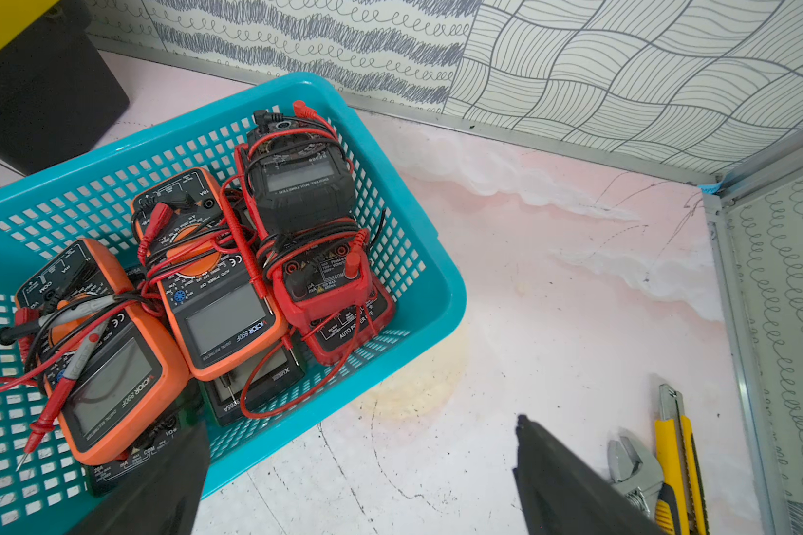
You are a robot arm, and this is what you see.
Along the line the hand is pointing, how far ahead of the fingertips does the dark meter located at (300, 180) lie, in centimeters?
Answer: 15.5
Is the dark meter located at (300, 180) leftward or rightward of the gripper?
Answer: left
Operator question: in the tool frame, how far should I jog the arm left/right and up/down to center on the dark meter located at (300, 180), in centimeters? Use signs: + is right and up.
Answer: -3.9, 3.2
